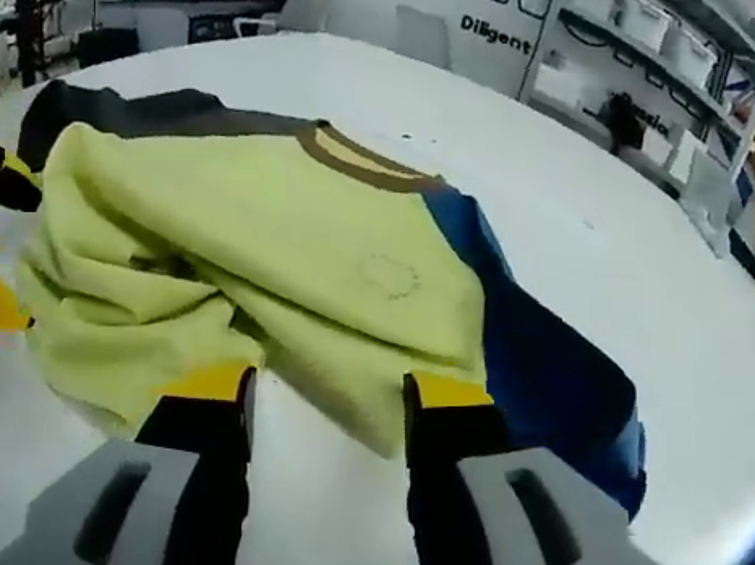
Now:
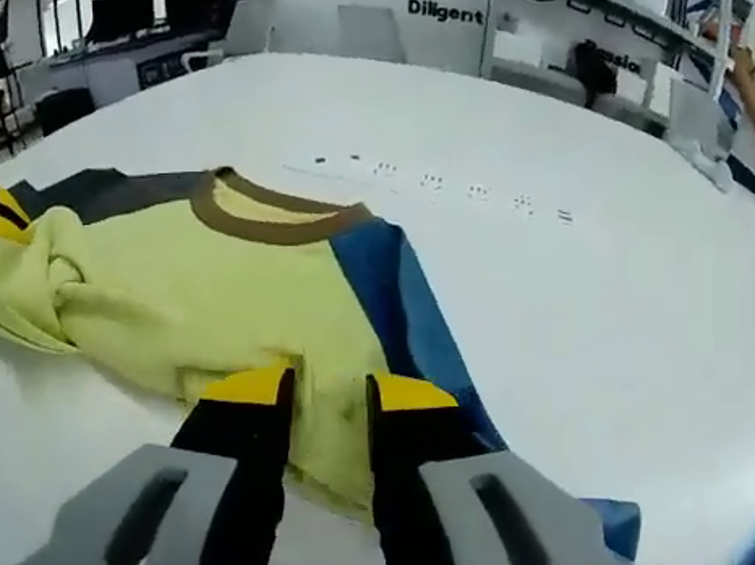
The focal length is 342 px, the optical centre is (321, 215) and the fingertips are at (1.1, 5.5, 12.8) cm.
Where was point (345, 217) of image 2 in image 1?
[431, 181]
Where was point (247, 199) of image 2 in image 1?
[346, 149]
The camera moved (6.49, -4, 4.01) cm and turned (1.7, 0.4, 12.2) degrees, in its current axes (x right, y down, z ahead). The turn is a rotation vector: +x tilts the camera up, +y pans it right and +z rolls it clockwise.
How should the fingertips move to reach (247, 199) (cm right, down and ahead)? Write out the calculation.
Match in image 1: (346, 149)
Lens distortion: small
With the camera's turn undone = (346, 149) rotated by (-1.7, -0.4, -12.2) degrees = (330, 156)
Parallax in x = 330 − 247 = 83 px
Pixels from centre = 330 − 321 = 9 px
Depth = (focal length × move right − pixels from centre × move ahead) ÷ parallax = (342 × 6.49 − 9 × 4.01) ÷ 83 = (2219.58 − 36.09) ÷ 83 = 2183.49 ÷ 83 = 26.3 cm
Right of the camera ≈ -5.9 cm
Down from the camera ≈ -1.2 cm
Offset = (right, down, depth) − fingertips = (-5.9, -1.2, 26.3) − (1.1, 5.5, 12.8) = (-7.0, -6.7, 13.5) cm
If I closed now, would that point be between the fingertips? no
